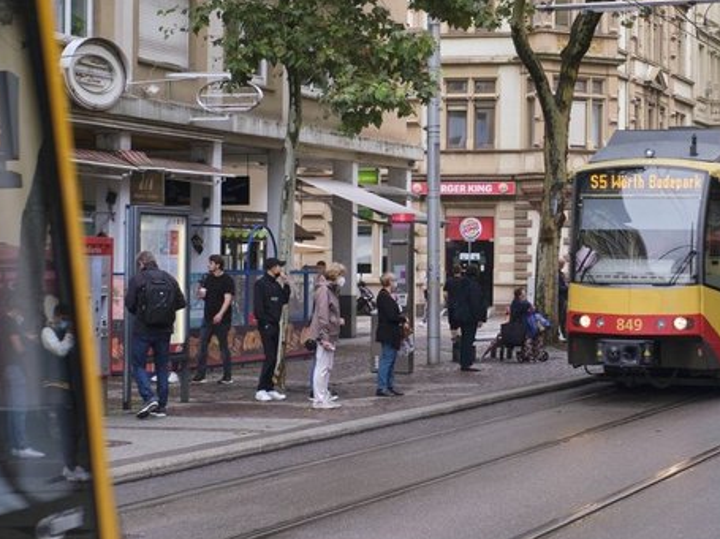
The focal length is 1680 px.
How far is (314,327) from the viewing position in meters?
20.2

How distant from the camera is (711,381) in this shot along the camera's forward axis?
77.8 ft

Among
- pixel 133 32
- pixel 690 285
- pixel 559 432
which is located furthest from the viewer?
pixel 133 32

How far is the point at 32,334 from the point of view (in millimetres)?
2917

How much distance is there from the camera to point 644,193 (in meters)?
21.3

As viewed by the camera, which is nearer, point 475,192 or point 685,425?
point 685,425

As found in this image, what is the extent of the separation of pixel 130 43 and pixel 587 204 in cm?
812

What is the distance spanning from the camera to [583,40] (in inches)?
1202

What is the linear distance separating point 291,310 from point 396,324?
21.0 ft

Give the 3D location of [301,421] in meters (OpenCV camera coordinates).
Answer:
(-0.63, 1.65, 18.27)

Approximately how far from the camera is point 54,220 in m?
3.01

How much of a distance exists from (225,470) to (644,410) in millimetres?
7461

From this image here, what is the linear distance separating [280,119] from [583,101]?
74.4ft

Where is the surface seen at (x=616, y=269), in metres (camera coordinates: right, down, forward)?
(3.29, 0.00, 21.52)

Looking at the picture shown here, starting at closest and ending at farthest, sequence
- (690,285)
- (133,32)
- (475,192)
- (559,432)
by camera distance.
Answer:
(559,432) → (690,285) → (133,32) → (475,192)

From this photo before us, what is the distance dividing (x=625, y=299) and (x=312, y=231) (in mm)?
17831

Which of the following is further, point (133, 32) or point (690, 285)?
point (133, 32)

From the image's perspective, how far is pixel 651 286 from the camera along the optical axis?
69.3 feet

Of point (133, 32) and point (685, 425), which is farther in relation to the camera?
point (133, 32)

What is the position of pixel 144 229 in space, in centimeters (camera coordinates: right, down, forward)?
(-277, -51, 2186)

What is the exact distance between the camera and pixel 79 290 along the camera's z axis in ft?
10.1

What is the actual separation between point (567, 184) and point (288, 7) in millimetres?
12383

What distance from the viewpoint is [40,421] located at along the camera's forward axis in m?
2.92
